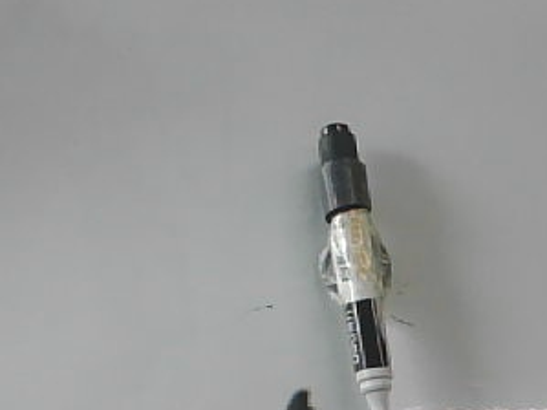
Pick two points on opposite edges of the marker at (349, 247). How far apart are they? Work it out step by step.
Real size ~ 11.5 cm
Edge pixels: (319, 135), (391, 397)
Apparent size = sqrt((391 - 319)**2 + (397 - 135)**2) = 272 px
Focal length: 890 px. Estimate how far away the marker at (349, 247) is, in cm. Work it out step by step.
Depth = focal length * real size / apparent size = 890 * 11.5 / 272 = 37.6 cm
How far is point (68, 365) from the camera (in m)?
0.384
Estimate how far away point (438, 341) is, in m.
0.378
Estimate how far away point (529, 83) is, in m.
0.398
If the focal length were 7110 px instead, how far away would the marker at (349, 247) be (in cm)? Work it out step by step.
Depth = focal length * real size / apparent size = 7110 * 11.5 / 272 = 300.6 cm
